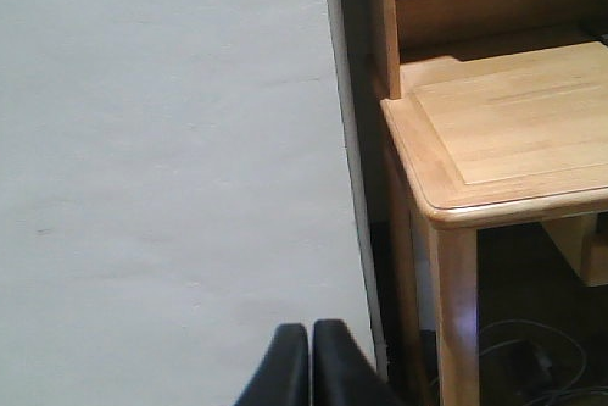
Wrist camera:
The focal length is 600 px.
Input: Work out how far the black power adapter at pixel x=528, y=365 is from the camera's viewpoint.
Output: 1336 millimetres.
